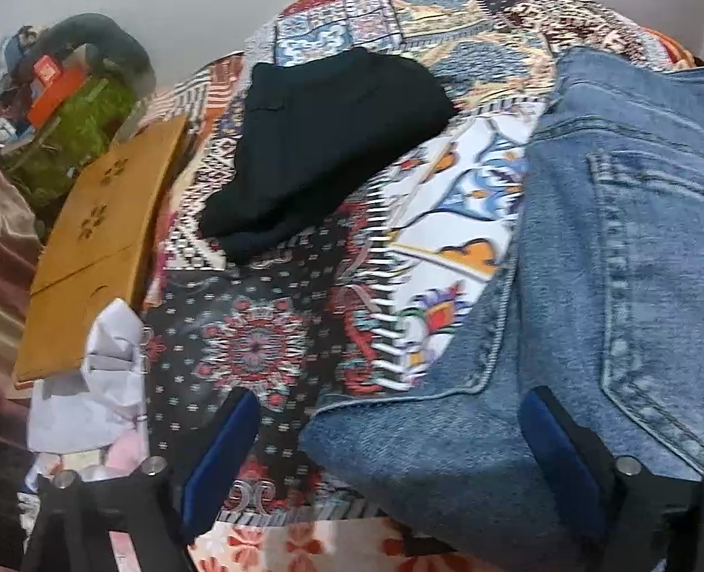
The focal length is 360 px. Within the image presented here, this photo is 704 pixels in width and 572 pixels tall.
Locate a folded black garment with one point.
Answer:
(319, 140)

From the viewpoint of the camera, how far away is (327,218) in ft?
1.042

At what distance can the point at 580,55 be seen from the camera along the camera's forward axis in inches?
7.36

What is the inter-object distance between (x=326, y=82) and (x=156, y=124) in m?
0.464

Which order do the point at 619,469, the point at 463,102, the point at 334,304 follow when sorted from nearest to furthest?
the point at 619,469
the point at 334,304
the point at 463,102

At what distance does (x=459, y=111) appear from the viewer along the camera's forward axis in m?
0.278

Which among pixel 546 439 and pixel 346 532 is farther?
pixel 346 532

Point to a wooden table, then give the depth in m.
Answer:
(97, 244), 0.473 m

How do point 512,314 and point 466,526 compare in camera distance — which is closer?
point 466,526

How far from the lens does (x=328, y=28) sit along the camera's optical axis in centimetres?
51.6

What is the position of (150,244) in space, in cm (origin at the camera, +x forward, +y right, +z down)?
(46.4, -29.6, -6.2)

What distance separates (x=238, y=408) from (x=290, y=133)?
1.037 feet

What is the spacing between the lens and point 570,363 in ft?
0.354

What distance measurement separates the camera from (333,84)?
401 millimetres

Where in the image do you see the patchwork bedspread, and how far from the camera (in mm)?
(272, 339), 282 mm

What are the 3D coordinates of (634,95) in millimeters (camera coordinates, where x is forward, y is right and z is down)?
(156, 182, -130)

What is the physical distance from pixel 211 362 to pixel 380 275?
0.164m

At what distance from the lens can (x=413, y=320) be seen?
0.562 feet

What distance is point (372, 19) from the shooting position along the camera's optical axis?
1.621ft

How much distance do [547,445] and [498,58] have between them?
15.14 inches
